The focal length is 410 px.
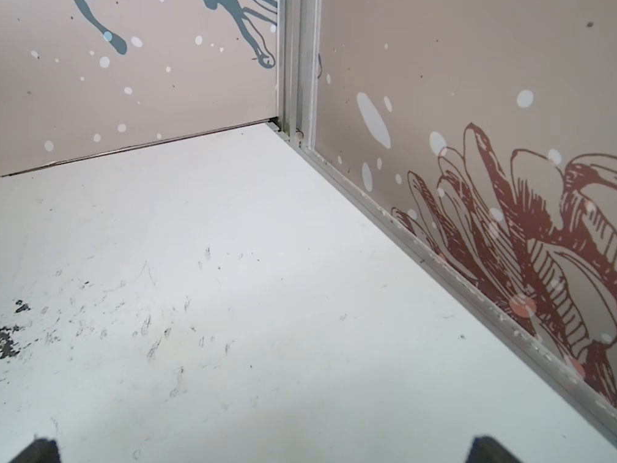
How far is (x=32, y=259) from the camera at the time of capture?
0.963 feet

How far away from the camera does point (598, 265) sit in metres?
0.27

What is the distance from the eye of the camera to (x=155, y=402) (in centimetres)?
21.7

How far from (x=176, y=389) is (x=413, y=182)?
0.892 feet

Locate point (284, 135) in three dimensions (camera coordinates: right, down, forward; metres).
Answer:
(-0.034, -0.117, 0.536)

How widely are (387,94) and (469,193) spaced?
117mm

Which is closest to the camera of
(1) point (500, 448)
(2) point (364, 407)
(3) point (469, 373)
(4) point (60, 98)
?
(1) point (500, 448)

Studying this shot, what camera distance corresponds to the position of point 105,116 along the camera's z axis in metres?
0.44

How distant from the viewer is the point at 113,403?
8.44 inches

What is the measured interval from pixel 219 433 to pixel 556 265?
23.8 centimetres

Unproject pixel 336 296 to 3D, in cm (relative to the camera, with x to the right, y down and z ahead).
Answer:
(1.7, 4.2, 28.8)

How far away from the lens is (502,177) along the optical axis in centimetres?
30.7

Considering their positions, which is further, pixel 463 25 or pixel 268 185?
pixel 268 185

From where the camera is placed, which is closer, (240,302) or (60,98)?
(240,302)

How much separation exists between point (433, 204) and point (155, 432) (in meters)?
0.28

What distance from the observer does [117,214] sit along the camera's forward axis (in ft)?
1.12

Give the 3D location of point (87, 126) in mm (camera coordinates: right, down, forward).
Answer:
(-250, -110, 436)

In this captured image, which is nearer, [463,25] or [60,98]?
[463,25]

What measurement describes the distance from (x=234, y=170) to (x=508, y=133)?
0.24 m

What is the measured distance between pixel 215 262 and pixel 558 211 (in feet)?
0.76

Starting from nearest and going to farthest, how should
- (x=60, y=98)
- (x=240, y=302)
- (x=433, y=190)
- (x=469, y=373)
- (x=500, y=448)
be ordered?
(x=500, y=448) → (x=469, y=373) → (x=240, y=302) → (x=433, y=190) → (x=60, y=98)

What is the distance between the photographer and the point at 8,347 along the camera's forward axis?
9.21 inches

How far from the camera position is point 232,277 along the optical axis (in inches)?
11.59
